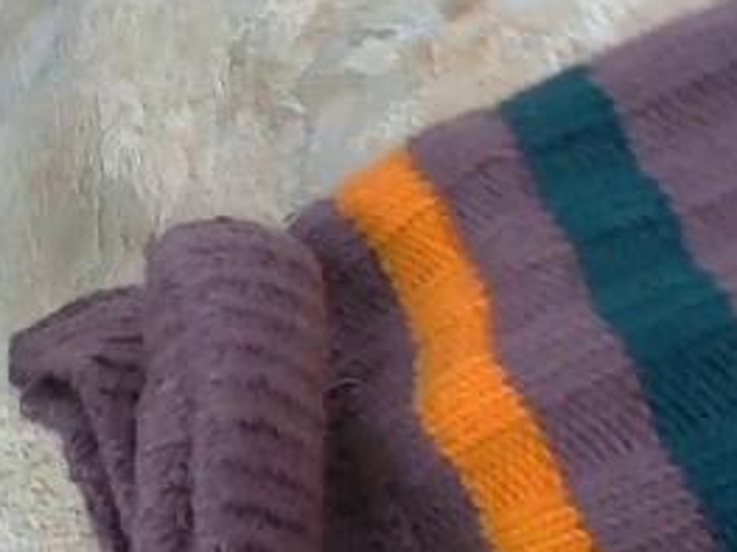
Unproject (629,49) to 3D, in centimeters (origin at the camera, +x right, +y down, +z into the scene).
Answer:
(2.5, -2.2, 11.1)

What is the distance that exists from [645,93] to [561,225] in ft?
0.049

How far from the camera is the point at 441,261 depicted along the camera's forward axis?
4.33 inches

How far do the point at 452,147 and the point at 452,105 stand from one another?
0.018m

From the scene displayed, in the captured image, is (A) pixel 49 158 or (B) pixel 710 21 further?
(A) pixel 49 158

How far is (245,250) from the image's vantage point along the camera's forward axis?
0.337ft

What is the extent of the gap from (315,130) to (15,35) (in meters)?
0.068

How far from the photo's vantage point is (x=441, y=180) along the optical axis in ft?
0.371

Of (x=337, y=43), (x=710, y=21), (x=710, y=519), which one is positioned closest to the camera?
(x=710, y=519)

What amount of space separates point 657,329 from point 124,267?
2.99 inches

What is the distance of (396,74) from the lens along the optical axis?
0.446 ft

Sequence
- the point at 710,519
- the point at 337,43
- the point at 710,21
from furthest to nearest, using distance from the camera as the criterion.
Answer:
1. the point at 337,43
2. the point at 710,21
3. the point at 710,519

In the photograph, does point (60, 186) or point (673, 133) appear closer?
point (673, 133)

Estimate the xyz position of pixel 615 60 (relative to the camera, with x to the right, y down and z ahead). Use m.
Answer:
(0.024, -0.021, 0.111)

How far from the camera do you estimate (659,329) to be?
9.5 cm

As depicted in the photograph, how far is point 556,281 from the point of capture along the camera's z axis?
0.102 m

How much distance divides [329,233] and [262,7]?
0.159ft

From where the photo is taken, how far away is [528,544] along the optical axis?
93 mm

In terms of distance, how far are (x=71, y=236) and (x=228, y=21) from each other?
0.121 feet

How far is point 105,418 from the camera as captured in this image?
9.8cm

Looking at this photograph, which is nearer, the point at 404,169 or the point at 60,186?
the point at 404,169

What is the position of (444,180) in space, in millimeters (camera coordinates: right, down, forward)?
(7, -9, 113)

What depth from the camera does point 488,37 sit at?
131 millimetres
